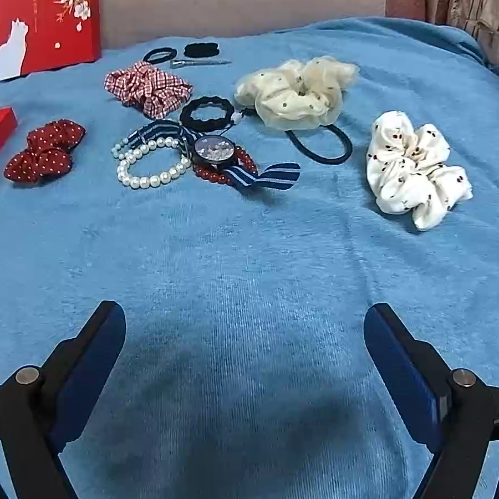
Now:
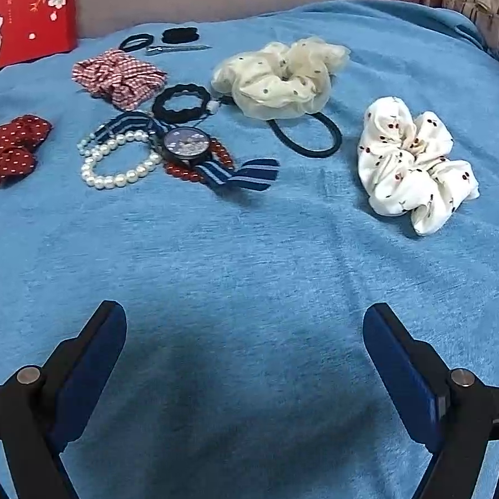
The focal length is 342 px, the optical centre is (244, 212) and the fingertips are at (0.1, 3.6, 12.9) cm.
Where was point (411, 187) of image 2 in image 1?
[412, 189]
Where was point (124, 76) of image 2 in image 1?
[154, 87]
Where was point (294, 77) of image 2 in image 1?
[309, 92]
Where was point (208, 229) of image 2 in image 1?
[235, 223]
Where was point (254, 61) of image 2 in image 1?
[274, 78]
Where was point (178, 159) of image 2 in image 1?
[208, 163]
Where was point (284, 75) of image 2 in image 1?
[301, 90]
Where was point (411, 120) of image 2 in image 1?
[412, 131]
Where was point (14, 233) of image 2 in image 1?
[52, 228]
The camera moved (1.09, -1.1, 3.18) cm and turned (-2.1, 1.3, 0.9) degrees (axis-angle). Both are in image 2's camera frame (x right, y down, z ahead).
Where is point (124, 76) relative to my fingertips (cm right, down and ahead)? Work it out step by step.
Same point in image 1: (154, 87)
Lens distortion: too large to triangulate
Depth ≈ 30.0 cm
Right of the camera ≈ -11.7 cm
Down from the camera ≈ -13.3 cm
Offset = (right, down, depth) - fingertips = (-11.7, -13.3, 30.0) - (0.1, 3.6, 12.9) = (-11.8, -16.9, 17.1) cm
Between the fingers? no
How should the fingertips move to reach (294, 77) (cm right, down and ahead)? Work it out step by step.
Same point in image 1: (309, 92)
Lens distortion: small
Without the rotation = (309, 92) rotated by (2.1, -1.3, -0.9) degrees = (300, 77)
Parallax in x = 300 - 294 = 6 px, too small to triangulate
Depth ≈ 28.0 cm
Right of the camera ≈ 4.3 cm
Down from the camera ≈ -11.8 cm
Offset = (right, down, depth) - fingertips = (4.3, -11.8, 28.0) - (0.1, 3.6, 12.9) = (4.2, -15.4, 15.1) cm
Between the fingers? no
